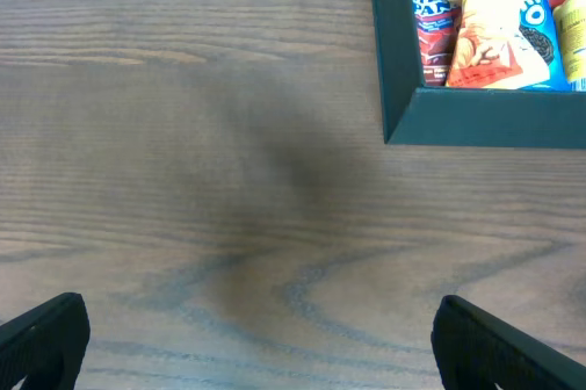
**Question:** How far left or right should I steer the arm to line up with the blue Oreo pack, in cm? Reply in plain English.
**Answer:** About 20.4cm right.

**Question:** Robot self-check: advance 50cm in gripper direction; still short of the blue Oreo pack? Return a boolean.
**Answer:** False

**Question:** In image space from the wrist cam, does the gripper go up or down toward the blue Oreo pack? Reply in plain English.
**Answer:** That's a move up.

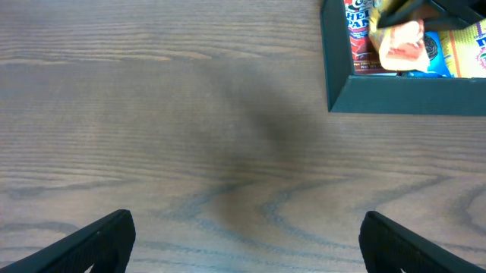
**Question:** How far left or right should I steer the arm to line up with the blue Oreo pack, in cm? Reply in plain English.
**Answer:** About 20.4cm right.

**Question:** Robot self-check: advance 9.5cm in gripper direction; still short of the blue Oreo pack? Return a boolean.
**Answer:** True

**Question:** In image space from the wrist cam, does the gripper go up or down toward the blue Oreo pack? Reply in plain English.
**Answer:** That's a move up.

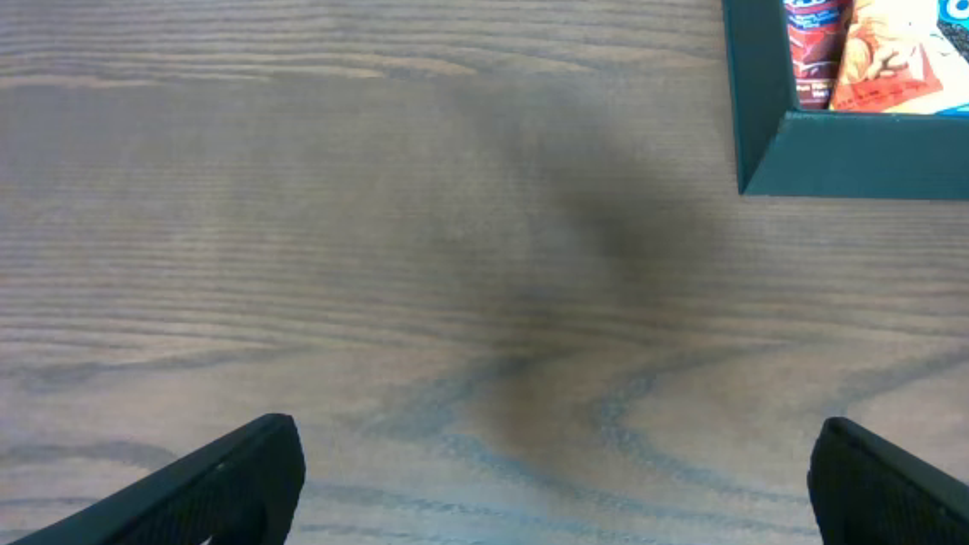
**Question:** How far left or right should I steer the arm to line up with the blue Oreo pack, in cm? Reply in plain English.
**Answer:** About 20.4cm right.

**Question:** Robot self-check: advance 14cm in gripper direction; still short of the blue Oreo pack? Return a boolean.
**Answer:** True

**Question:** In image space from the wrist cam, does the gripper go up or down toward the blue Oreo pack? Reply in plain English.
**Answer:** That's a move up.

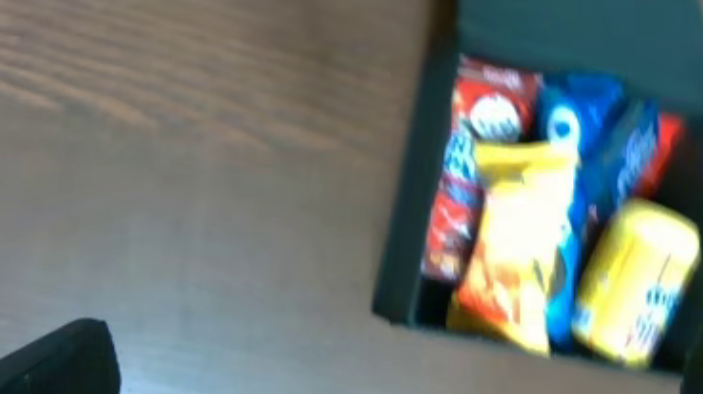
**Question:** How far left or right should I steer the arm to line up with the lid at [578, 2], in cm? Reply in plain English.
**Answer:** About 12.5cm right.

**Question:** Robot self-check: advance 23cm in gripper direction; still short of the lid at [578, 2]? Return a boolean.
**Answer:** True

